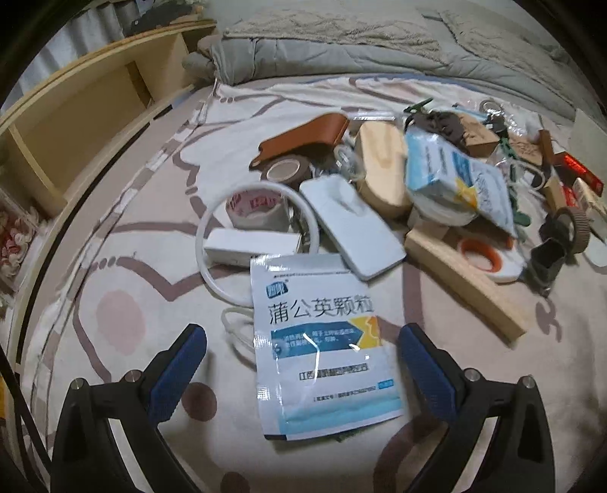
Prompt: How far away does pixel x=329, y=183 sit from the point where this was shot?
Response: 0.161 m

Prompt: Tell me how far into the scene pixel x=406, y=378 sits, measured from the camera.
Response: 0.097 m

Prompt: what's the gap in depth from pixel x=427, y=265 to pixel x=108, y=280
Response: 0.027 m

Prompt: does the camera sit more than 0.4 m from pixel x=223, y=164
Reply YES or NO.
Response: NO

Prompt: Would you say pixel x=208, y=168 sits under 0.12 m away from the camera? Reply YES or NO.
Response: NO

Prompt: Calculate the distance from pixel x=208, y=168 to pixel x=481, y=330.
Response: 0.282 m

